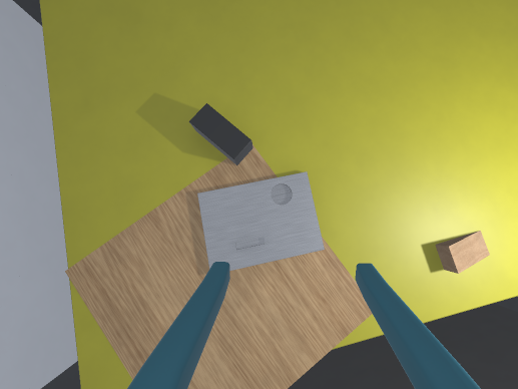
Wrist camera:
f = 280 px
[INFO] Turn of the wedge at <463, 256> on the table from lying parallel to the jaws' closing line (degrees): 16
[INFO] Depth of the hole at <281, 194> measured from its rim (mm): 7
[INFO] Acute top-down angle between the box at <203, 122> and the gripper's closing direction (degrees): 39
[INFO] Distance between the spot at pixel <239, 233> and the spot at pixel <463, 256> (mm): 356
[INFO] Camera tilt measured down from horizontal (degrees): 85
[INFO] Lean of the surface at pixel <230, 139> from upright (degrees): 90
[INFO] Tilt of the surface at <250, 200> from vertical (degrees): 90
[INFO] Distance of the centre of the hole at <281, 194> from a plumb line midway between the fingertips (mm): 72
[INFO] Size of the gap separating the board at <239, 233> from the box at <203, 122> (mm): 34
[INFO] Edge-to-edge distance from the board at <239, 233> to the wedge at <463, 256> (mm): 190
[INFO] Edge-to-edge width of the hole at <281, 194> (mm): 35
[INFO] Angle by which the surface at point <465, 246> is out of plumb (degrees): 68
